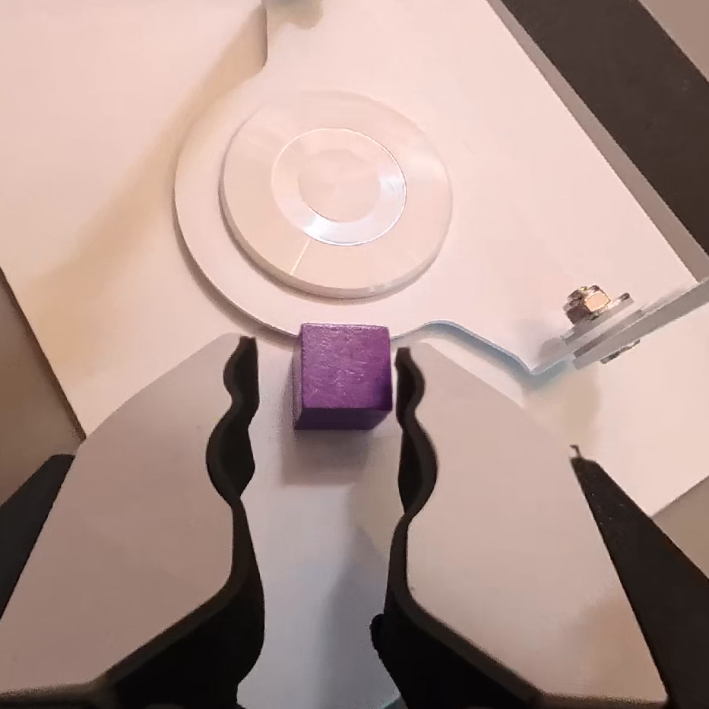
1. Find the depth of the surface at (302, 1).
(A) 11 cm
(B) 33 cm
(C) 6 cm
(D) 19 cm
D
2. At what distance from the camera does the small purple cube seen at (340, 378) appear?
(A) 13 cm
(B) 26 cm
A
3. I need to know which is nearer the camera, the surface at (360, 660) or the surface at (602, 650).
(A) the surface at (360, 660)
(B) the surface at (602, 650)
B
4. I need to know if the surface at (110, 559) is closer than 20 cm to the camera.
(A) No
(B) Yes
B
5. So how far away from us is the surface at (332, 567) in this picture?
(A) 28 cm
(B) 14 cm
B
6. The surface at (552, 295) — depth?
(A) 17 cm
(B) 6 cm
(C) 10 cm
(D) 4 cm
A
7. I want to know how far the surface at (110, 559) is from the surface at (332, 567).
(A) 15 cm
(B) 7 cm
B
